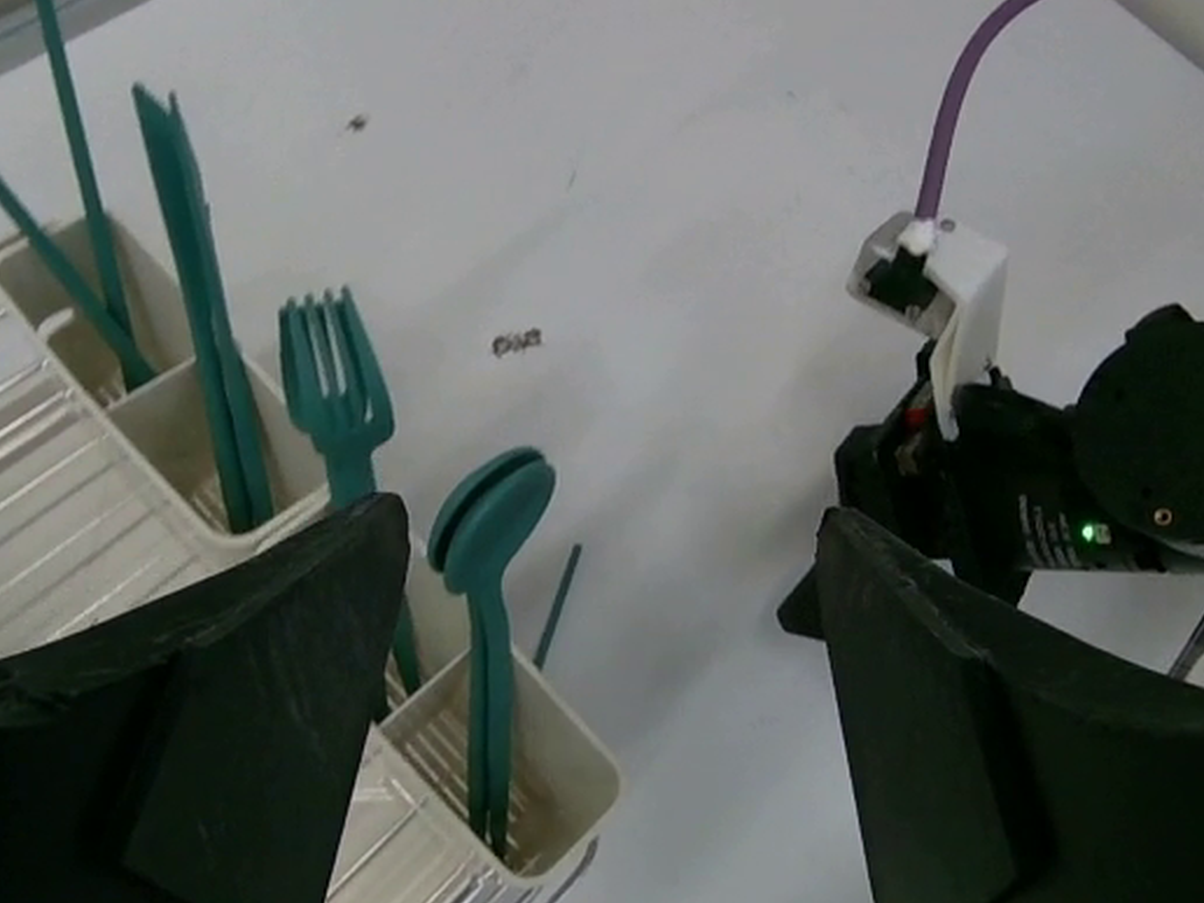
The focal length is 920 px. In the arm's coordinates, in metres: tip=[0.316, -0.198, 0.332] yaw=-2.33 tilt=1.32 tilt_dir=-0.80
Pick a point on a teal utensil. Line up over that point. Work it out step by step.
Teal utensil: at (80, 297)
Where the gripper would land: (541, 663)
Error right in the image: about -0.161 m
Error up in the image: about 0.113 m
Image right, in the arm's axes = (cos(yaw), sin(yaw)) = (cos(-2.33), sin(-2.33)) = (-0.688, -0.725)
Image up, in the arm's axes = (-sin(yaw), cos(yaw)) = (0.725, -0.688)
Move = error right * image right + error up * image up = -0.161 * (-0.688, -0.725) + 0.113 * (0.725, -0.688) = (0.193, 0.039) m
New position = tip + move = (0.316, -0.198) + (0.193, 0.039) = (0.509, -0.159) m
Length of the move = sqrt(0.193^2 + 0.039^2) = 0.197 m
Lined up to begin with (within 0.02 m)? 0.197 >= 0.02, so no
